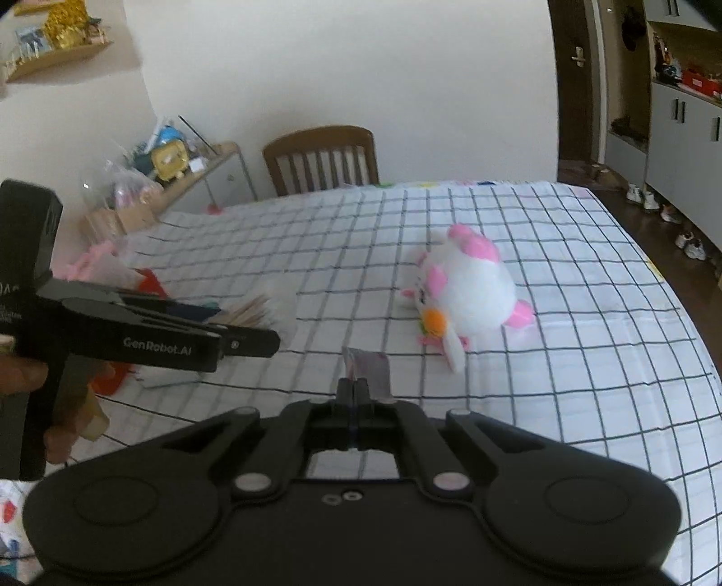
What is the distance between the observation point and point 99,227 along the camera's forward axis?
77.5 cm

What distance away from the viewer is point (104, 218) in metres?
0.752

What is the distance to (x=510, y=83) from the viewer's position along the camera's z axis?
0.921 metres

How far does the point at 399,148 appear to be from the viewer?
1.169m

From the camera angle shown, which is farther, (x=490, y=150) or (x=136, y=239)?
(x=490, y=150)

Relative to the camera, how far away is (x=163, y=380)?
32.0 cm

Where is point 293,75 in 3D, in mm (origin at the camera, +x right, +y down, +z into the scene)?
(-221, -860, 1011)

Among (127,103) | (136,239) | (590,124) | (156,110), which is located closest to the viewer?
(136,239)

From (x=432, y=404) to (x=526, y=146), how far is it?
48.86 inches

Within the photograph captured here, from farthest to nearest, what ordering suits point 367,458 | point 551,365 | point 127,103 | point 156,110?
point 156,110, point 127,103, point 551,365, point 367,458

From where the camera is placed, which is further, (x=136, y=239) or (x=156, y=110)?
(x=156, y=110)

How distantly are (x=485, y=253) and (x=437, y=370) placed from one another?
10.8 cm

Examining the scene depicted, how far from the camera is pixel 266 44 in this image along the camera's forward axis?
36.39 inches

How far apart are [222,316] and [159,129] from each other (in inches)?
50.04

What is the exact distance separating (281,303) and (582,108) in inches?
124.26

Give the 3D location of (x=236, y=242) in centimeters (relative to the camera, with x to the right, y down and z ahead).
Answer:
(-20.5, -11.5, 55.5)

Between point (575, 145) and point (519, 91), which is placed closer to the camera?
point (519, 91)

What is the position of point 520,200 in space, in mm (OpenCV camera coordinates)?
(271, -175, 481)

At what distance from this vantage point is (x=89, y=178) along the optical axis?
0.733 metres

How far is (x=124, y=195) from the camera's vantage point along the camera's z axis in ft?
2.606

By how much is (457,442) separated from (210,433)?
63 mm

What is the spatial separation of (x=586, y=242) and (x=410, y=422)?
43.4 centimetres

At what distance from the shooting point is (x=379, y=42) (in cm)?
89.8
